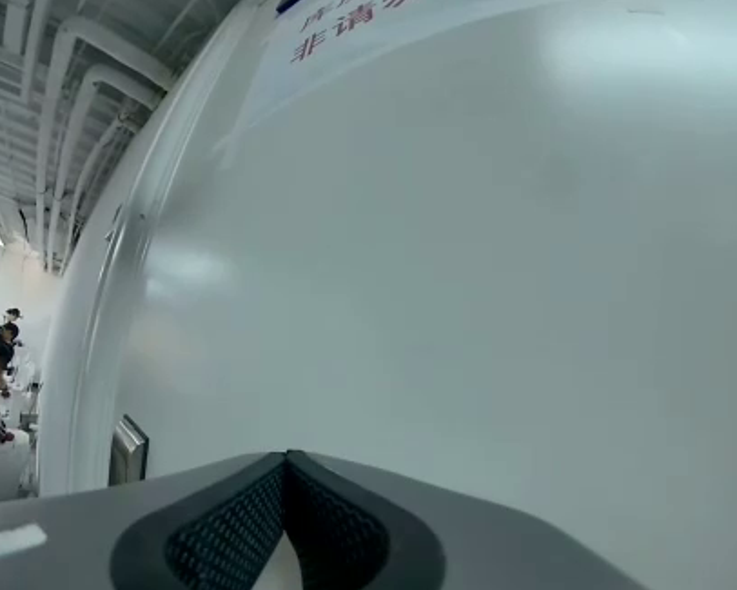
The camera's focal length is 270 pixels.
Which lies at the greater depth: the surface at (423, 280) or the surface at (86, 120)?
The more distant is the surface at (86, 120).
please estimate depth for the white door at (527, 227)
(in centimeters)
It's roughly 8.1 centimeters from the lens.
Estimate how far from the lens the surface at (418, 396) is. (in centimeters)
8.1 centimeters from the camera.
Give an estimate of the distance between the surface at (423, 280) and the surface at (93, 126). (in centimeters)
approx 171.7 centimeters
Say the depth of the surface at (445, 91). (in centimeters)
Its depth is about 10.9 centimeters.
